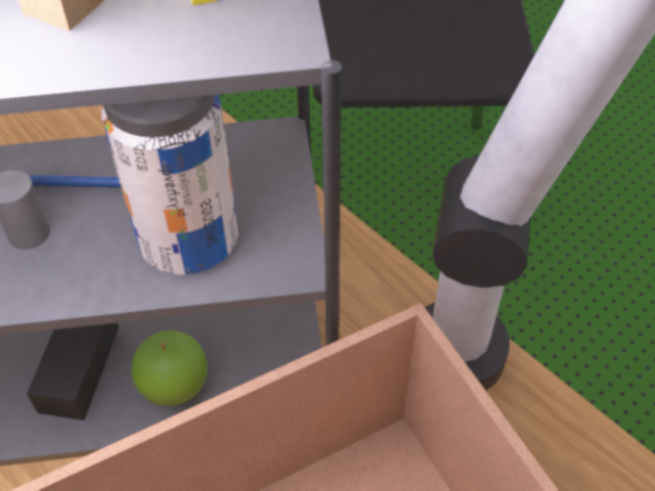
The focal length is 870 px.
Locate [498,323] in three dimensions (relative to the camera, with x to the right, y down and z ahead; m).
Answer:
(0.159, 0.073, 0.808)

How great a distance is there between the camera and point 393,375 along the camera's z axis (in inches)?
27.78

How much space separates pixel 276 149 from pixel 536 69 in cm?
23.7

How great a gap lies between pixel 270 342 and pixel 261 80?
0.410 metres

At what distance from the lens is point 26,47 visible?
1.538 ft

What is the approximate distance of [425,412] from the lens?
72.0 cm

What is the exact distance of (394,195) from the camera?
6.930ft

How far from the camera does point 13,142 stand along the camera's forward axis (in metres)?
1.011

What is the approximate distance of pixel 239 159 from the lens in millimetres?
695

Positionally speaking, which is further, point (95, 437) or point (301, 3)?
point (95, 437)

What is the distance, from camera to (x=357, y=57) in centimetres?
172.6

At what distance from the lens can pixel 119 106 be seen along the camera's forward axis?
512 millimetres

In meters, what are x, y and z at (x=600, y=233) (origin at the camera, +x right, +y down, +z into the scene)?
(0.634, -0.027, 2.035)

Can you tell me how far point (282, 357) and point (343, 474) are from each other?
12.6cm

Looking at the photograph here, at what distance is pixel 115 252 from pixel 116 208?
43 mm

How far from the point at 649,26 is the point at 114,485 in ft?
1.500

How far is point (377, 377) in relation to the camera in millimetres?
694

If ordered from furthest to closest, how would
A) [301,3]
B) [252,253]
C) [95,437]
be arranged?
1. [95,437]
2. [252,253]
3. [301,3]

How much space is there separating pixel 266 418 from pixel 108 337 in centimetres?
22.9

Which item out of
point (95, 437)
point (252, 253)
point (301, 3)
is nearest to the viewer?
point (301, 3)

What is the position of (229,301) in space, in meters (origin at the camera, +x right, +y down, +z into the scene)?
(-0.069, 0.039, 0.609)

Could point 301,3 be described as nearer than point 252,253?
Yes
